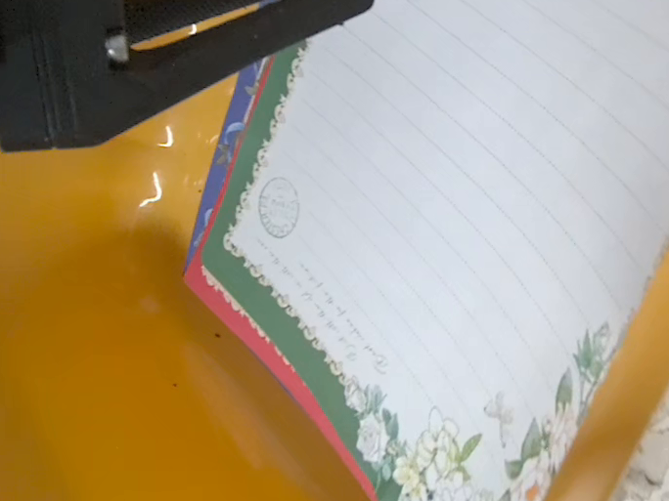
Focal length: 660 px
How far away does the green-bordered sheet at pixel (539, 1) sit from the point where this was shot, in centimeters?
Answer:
15.0
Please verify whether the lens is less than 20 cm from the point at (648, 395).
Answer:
yes
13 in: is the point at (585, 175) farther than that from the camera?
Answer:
no
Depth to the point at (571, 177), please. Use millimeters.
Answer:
146
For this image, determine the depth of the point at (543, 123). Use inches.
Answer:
6.0
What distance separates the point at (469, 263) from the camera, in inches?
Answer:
6.8
